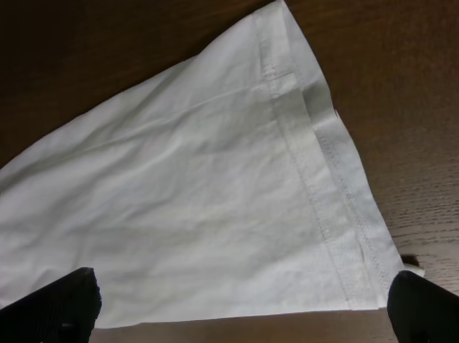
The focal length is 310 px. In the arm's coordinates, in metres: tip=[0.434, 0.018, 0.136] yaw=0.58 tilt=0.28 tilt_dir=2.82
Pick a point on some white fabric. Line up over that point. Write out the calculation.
White fabric: pixel (192, 192)
Where the gripper would land: (278, 179)
Gap right in the picture ~ -0.067 m
Gap up in the picture ~ -0.013 m
Picture right, in the arm's axes = (cos(yaw), sin(yaw)) = (cos(0.58), sin(0.58)) = (0.836, 0.548)
Picture up, in the arm's axes = (-sin(yaw), cos(yaw)) = (-0.548, 0.836)
Move = gap right * picture right + gap up * picture up = -0.067 * (0.836, 0.548) + (-0.013) * (-0.548, 0.836) = (-0.049, -0.048) m
New position = tip + move = (0.434, 0.018) + (-0.049, -0.048) = (0.385, -0.030) m
Length of the move = sqrt((-0.049)**2 + (-0.048)**2) = 0.069 m
Lined up before the move (within 0.02 m)? 0.069 >= 0.02, so no
